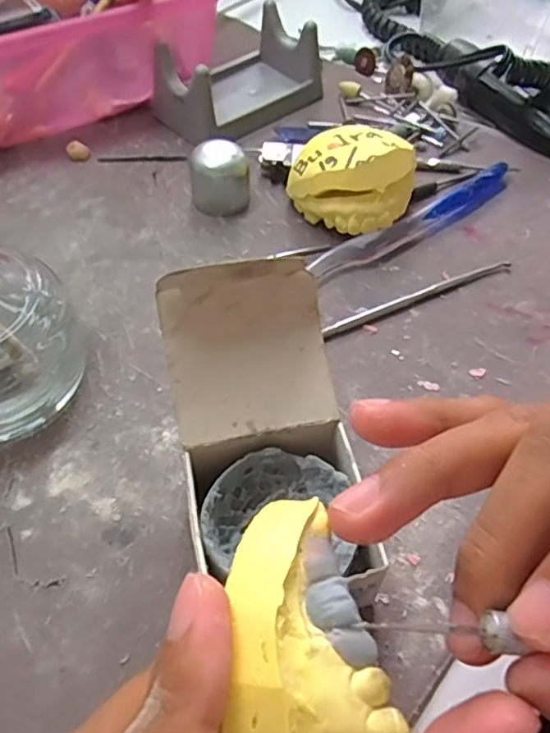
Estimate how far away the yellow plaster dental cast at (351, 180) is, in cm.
30.7
